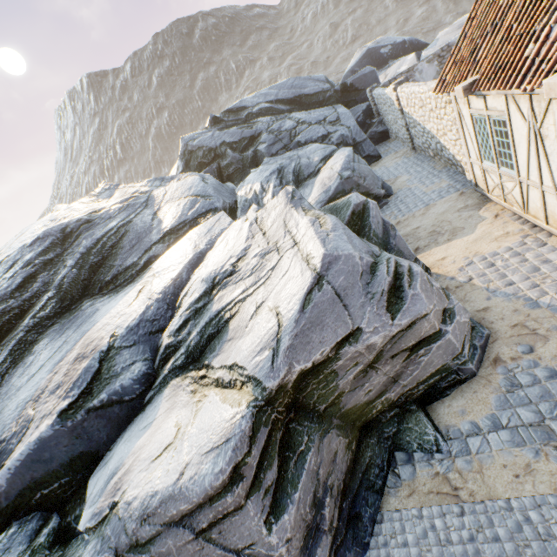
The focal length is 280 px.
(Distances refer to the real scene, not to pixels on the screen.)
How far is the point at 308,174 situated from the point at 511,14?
7608 millimetres

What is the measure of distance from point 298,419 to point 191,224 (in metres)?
8.69

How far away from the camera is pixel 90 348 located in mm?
6328

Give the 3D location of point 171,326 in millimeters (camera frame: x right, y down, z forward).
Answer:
(-2210, 1001, 5773)

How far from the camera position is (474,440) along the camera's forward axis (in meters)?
3.86

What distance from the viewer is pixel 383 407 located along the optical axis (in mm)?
4168

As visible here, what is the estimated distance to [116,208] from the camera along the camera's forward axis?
12914 millimetres

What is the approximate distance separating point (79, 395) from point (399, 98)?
1594 cm

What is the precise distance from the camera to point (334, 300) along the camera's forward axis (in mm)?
3637

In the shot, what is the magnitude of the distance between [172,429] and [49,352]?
6.12 meters

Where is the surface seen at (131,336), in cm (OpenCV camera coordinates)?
(-334, 132, 635)

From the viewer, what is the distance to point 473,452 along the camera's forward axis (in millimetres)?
3770

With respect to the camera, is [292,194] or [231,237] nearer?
[292,194]

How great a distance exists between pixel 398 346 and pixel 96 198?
55.2 ft

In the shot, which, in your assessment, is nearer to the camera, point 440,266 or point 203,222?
point 440,266

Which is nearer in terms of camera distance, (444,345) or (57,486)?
(444,345)

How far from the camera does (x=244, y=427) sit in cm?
306

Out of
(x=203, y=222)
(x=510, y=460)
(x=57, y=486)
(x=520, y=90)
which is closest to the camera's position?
(x=510, y=460)

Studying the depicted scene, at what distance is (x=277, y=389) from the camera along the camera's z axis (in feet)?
10.9

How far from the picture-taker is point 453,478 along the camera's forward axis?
3.67m

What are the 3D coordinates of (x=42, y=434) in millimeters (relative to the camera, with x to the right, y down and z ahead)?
(-4120, 2724, 4855)

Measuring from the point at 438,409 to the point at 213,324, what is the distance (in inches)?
156

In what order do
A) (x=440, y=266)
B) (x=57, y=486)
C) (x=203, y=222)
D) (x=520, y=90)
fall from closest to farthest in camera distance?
(x=520, y=90)
(x=57, y=486)
(x=440, y=266)
(x=203, y=222)
